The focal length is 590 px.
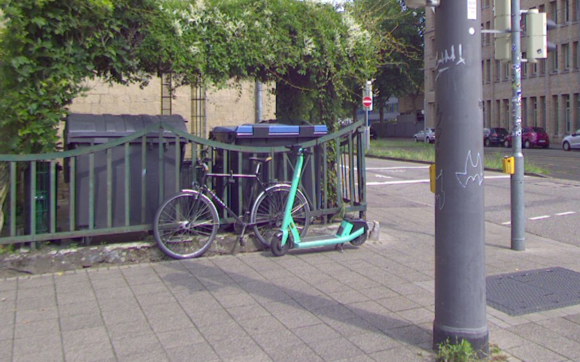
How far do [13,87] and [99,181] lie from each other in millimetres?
1401

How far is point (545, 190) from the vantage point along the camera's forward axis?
13307 mm

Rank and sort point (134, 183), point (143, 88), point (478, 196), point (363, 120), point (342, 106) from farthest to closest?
point (478, 196), point (143, 88), point (342, 106), point (363, 120), point (134, 183)

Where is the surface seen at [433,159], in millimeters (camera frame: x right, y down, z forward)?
(6011, -889, 24577)

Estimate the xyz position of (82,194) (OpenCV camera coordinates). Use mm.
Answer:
(-2152, 120, 6267)

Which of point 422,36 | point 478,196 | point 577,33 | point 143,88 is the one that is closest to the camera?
point 143,88

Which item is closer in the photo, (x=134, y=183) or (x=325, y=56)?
(x=134, y=183)

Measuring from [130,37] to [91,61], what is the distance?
65 cm

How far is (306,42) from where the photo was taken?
722 centimetres

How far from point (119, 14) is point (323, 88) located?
2803mm

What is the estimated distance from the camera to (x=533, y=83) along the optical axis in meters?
44.8

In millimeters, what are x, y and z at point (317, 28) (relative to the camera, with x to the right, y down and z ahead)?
(360, -1865, 7343)

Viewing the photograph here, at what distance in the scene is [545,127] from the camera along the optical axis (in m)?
44.2

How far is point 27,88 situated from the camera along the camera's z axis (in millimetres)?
6215

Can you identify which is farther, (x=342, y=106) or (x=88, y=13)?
(x=342, y=106)

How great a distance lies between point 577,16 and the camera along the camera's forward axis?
39.9m

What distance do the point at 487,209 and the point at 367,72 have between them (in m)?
4.65

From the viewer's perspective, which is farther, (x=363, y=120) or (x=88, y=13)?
(x=363, y=120)

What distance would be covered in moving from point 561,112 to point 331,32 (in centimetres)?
3969

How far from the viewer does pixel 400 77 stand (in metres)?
67.1

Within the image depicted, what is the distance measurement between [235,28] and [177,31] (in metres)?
0.72

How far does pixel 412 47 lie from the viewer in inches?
2564

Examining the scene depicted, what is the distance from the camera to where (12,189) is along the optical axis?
5.83 meters
